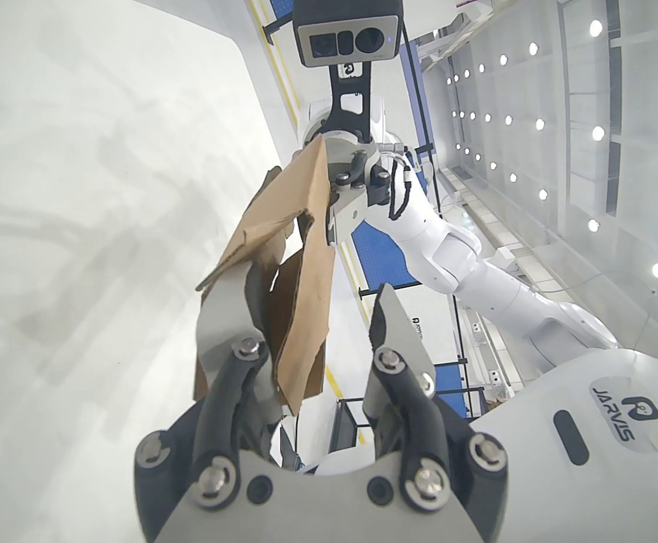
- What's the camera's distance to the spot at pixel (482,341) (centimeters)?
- 472.8 cm.
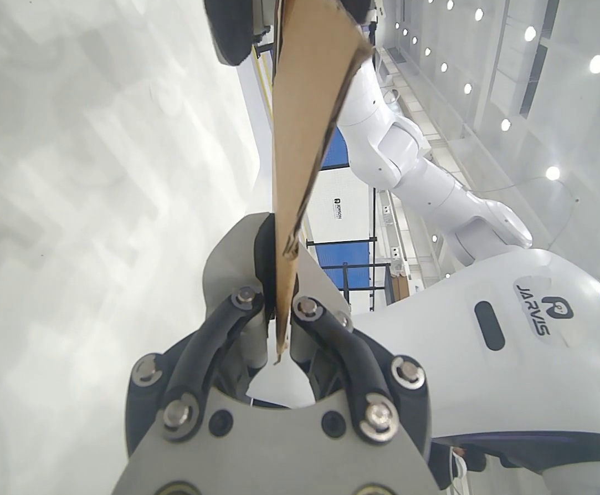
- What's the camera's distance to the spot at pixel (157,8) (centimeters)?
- 29.3 cm.
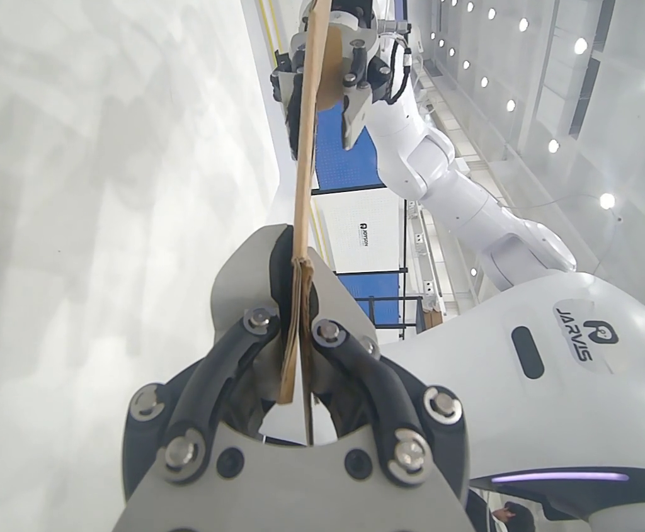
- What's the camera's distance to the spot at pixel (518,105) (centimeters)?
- 497.8 cm.
